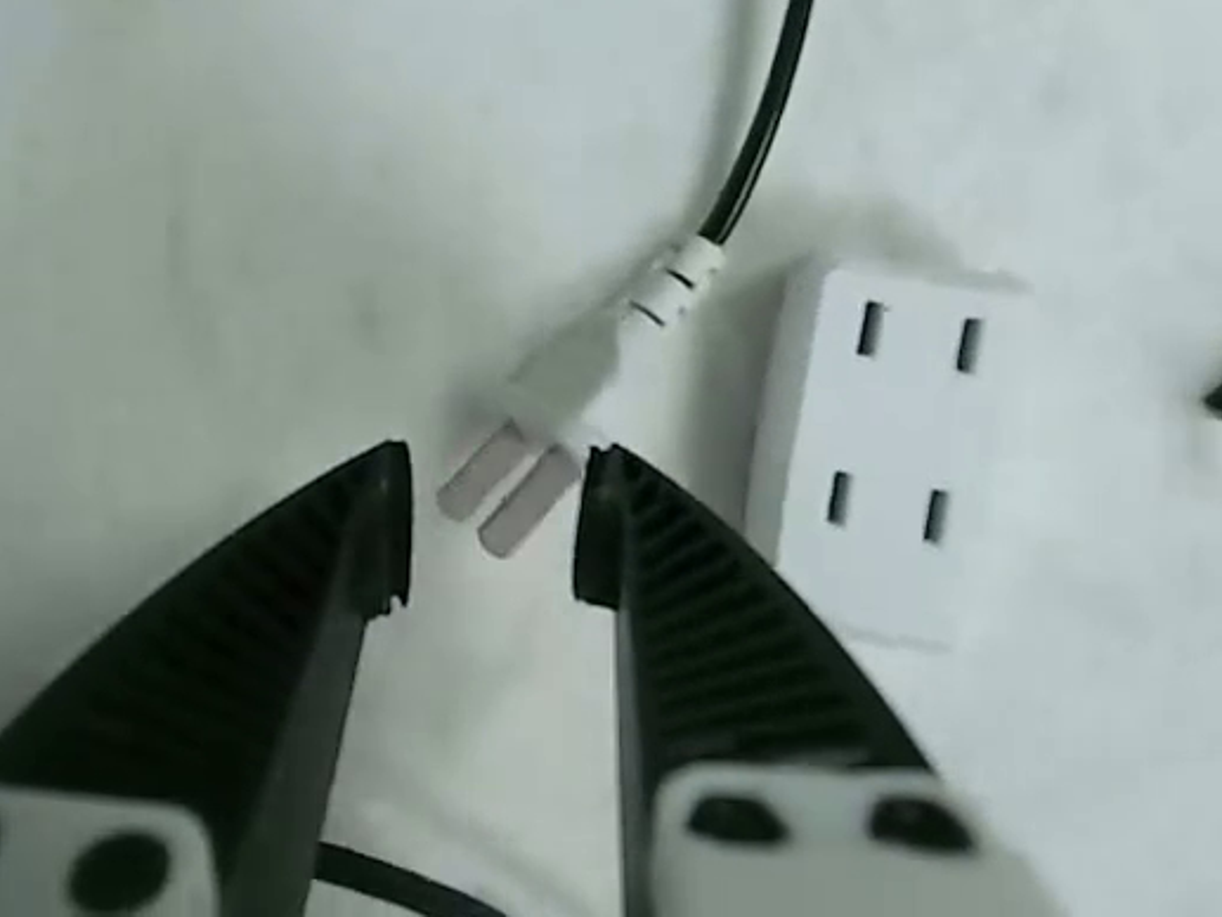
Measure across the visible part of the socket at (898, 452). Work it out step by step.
Actual span ~ 2.9 cm
Edges: (757, 421), (981, 471)
Apparent span = sqrt((981 - 757)**2 + (471 - 421)**2) = 230 px
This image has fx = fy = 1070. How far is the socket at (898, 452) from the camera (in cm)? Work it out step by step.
Distance = focal length * actual span / apparent span = 1070 * 2.9 / 230 = 13.5 cm
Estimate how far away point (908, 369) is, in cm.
13.4
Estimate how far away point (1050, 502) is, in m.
0.15
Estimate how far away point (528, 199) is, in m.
0.17
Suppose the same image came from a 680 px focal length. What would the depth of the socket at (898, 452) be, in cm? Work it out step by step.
Distance = focal length * actual span / apparent span = 680 * 2.9 / 230 = 8.6 cm
